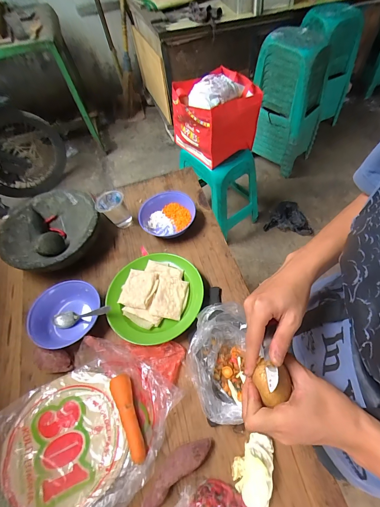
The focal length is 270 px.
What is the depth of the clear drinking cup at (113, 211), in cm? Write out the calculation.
Edges: (107, 191), (122, 228)
Actual span across the line of sight: about 11.0 cm
Span in the image = sqrt((122 - 107)^2 + (228 - 191)^2) = 40 px
Distance from the camera = focal length * actual span / span in the image = 270 * 11.0 / 40 = 74.2 cm
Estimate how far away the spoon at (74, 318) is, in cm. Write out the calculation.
Edges: (53, 322), (109, 310)
Actual span across the line of sight: about 12.5 cm
Span in the image = sqrt((109 - 53)^2 + (322 - 310)^2) = 57 px
Distance from the camera = focal length * actual span / span in the image = 270 * 12.5 / 57 = 59.2 cm
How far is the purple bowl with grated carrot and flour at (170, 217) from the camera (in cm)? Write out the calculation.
Edges: (138, 214), (196, 213)
Actual span across the line of sight: about 15.9 cm
Span in the image = sqrt((196 - 138)^2 + (214 - 213)^2) = 58 px
Distance from the camera = focal length * actual span / span in the image = 270 * 15.9 / 58 = 74.0 cm
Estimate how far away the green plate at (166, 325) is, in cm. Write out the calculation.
Edges: (105, 299), (203, 299)
Actual span across the line of sight: about 22.2 cm
Span in the image = 203 - 105 = 98 px
Distance from the camera = focal length * actual span / span in the image = 270 * 22.2 / 98 = 61.2 cm
